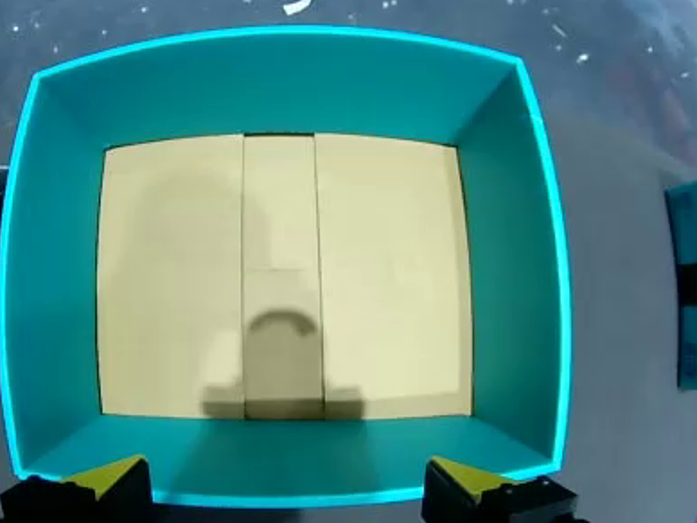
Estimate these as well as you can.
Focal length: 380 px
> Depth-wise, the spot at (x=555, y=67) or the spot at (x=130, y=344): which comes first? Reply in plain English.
I'd say the spot at (x=130, y=344).
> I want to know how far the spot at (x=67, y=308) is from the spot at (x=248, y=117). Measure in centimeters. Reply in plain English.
The distance is about 22.6 cm.
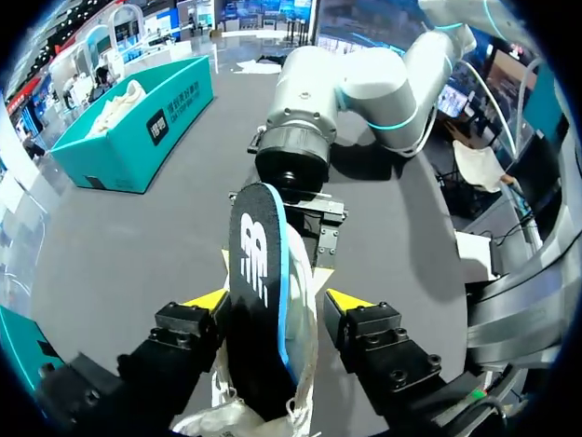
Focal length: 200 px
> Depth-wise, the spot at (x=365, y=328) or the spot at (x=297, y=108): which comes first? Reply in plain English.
I'd say the spot at (x=365, y=328).
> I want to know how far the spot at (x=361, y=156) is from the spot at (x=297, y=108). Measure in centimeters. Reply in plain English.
The distance is about 22.3 cm.
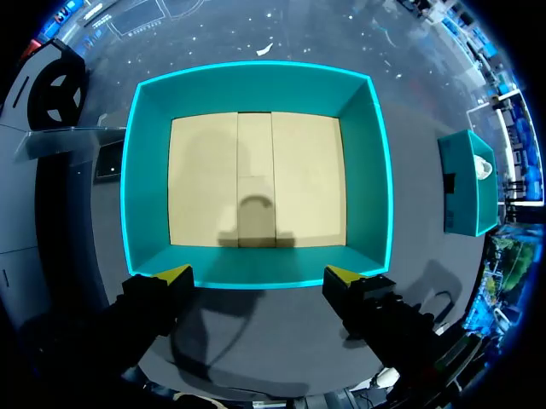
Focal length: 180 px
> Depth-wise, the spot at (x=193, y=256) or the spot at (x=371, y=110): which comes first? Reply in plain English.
I'd say the spot at (x=371, y=110).
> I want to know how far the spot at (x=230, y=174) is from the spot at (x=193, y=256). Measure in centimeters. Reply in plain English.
The distance is about 16.2 cm.
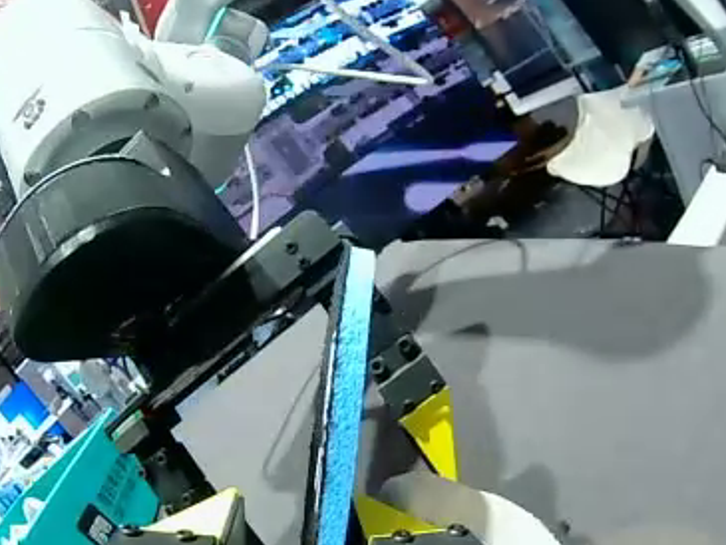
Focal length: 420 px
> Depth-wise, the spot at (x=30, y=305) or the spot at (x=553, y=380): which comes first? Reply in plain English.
I'd say the spot at (x=30, y=305).
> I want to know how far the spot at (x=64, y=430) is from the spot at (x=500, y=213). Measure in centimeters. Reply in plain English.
The distance is about 597.6 cm.
